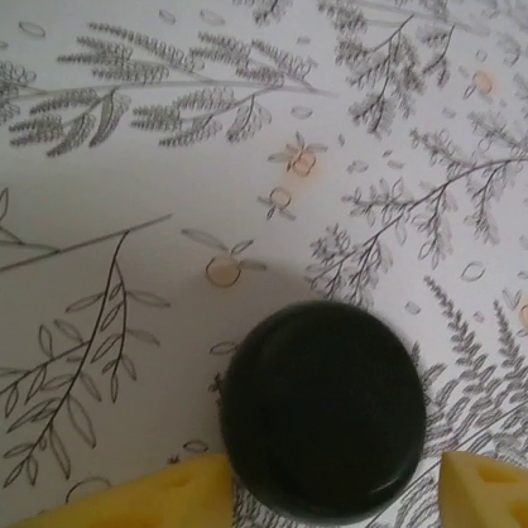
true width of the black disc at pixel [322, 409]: 5 centimetres.
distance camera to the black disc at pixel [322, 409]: 10 centimetres.
